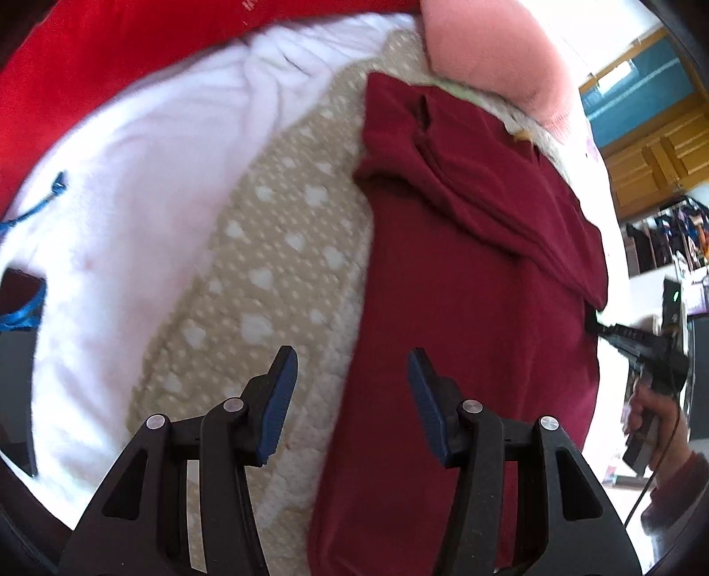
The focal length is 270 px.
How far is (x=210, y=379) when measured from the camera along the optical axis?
12.1cm

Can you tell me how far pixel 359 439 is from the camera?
135mm

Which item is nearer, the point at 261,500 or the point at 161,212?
the point at 261,500

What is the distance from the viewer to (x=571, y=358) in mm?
201

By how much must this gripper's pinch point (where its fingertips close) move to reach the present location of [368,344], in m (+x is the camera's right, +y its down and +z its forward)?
(0.010, -0.004, 0.021)

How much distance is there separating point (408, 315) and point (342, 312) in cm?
4.2

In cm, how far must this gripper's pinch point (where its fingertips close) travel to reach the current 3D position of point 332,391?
2.4

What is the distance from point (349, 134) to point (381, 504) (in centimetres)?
25.9

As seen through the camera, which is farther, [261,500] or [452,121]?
[452,121]

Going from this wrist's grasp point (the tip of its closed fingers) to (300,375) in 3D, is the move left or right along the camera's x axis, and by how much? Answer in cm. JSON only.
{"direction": "left", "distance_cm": 2.6}

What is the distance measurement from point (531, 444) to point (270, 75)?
0.301 meters

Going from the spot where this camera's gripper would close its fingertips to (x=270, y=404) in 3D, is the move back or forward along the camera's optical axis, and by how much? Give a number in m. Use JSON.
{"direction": "back", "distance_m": 0.052}

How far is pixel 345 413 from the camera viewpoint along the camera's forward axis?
5.40 inches

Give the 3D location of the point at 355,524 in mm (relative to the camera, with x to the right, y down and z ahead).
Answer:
(3, 136, 114)

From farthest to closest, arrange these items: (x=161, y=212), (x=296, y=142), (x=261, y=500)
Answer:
(x=296, y=142) > (x=161, y=212) > (x=261, y=500)

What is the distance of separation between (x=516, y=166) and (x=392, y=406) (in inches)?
9.72

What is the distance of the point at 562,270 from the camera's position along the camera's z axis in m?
0.211

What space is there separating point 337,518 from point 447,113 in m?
0.305

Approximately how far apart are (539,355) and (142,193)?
32.7 centimetres

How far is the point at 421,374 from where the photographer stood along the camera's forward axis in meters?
0.095

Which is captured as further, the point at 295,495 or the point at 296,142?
the point at 296,142

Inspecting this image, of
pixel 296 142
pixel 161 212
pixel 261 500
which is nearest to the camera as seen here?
pixel 261 500

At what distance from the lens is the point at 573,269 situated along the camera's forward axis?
0.219 meters

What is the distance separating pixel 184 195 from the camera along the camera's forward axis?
147 mm

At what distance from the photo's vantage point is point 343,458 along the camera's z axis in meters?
0.129

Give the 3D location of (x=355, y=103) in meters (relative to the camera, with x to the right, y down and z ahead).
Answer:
(0.005, -0.167, 0.203)

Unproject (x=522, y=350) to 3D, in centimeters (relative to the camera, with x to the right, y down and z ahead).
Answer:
(13.5, 4.7, 18.0)
